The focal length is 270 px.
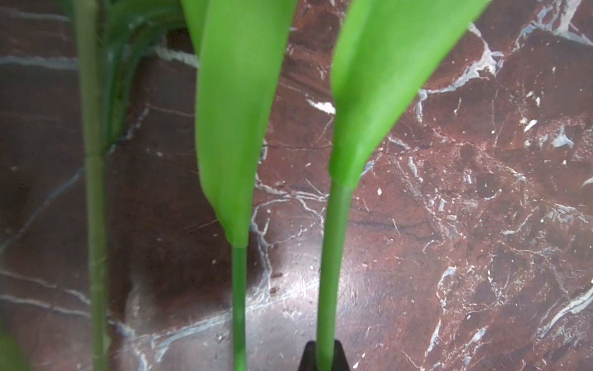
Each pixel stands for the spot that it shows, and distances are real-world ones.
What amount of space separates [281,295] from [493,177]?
5.69 inches

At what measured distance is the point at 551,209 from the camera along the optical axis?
0.592 feet

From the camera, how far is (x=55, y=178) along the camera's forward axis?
96mm

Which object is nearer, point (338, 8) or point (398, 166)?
point (338, 8)

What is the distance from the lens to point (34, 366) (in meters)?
0.101

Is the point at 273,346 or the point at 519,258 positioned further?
the point at 519,258

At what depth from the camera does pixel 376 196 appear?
133 millimetres

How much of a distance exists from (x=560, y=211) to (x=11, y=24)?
1.004 ft

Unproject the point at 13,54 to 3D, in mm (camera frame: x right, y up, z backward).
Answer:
(-82, 35, -89)

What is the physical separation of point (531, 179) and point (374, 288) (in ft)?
0.440

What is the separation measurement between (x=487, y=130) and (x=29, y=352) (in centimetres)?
22.8

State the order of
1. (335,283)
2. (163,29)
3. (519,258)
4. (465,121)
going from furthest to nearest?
1. (519,258)
2. (465,121)
3. (163,29)
4. (335,283)

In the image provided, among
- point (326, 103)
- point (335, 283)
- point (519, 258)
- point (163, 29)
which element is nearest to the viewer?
point (335, 283)

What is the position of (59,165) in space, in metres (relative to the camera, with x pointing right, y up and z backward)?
(-0.076, 0.006, -0.095)

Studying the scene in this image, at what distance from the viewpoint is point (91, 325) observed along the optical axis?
0.104 meters

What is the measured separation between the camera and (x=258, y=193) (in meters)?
0.115

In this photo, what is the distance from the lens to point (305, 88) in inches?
4.52

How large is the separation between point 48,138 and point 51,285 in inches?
1.83

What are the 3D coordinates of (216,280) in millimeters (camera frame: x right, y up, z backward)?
(-33, -38, -115)

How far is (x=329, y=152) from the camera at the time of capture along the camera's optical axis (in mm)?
122

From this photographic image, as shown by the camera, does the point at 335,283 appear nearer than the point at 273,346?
Yes

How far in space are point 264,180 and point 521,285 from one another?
20.9 centimetres

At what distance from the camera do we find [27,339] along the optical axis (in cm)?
9.9
